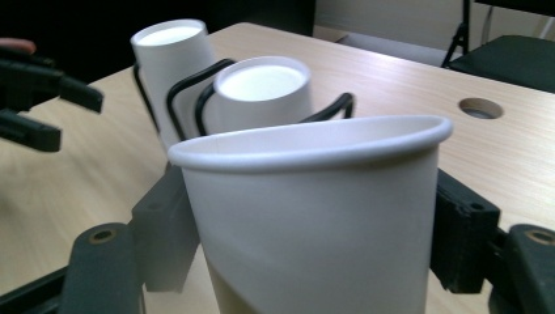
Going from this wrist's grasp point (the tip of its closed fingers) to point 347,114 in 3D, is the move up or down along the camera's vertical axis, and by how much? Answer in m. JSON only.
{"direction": "up", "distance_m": 0.036}

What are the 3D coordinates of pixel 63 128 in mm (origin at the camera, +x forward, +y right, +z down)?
(407, -307, -42)

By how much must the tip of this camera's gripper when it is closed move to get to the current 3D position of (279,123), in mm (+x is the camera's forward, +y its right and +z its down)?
(40, -7, -26)

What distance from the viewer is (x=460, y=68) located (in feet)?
2.961

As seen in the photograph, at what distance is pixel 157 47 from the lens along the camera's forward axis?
0.639ft

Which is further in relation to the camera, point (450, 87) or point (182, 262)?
point (450, 87)

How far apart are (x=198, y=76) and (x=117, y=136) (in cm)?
24.1

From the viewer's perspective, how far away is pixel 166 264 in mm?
70

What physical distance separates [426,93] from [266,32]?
378 mm

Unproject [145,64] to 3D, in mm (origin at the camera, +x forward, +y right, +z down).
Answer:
(207, -95, -68)

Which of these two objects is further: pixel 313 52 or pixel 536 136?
pixel 313 52

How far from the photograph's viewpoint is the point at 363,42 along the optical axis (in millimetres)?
2079

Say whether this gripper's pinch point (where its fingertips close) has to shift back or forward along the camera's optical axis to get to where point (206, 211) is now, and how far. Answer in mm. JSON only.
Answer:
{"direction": "back", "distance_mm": 51}

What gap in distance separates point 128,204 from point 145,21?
30.98 inches

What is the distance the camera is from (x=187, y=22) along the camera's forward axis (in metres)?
0.228

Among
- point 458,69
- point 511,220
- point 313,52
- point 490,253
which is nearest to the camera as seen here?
point 490,253

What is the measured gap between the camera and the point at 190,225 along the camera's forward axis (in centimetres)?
7.8

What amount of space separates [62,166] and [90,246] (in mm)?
361

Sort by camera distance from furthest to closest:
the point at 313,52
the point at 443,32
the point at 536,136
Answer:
1. the point at 443,32
2. the point at 313,52
3. the point at 536,136

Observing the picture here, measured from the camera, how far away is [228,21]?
3.490 ft

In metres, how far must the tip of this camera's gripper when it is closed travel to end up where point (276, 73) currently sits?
0.081

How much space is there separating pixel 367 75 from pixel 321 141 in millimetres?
388

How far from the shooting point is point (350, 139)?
3.77 inches

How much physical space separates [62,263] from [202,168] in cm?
27.1

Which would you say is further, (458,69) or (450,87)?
(458,69)

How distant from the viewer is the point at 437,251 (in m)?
0.076

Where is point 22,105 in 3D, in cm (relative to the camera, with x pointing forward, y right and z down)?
(25.7, -23.1, -4.8)
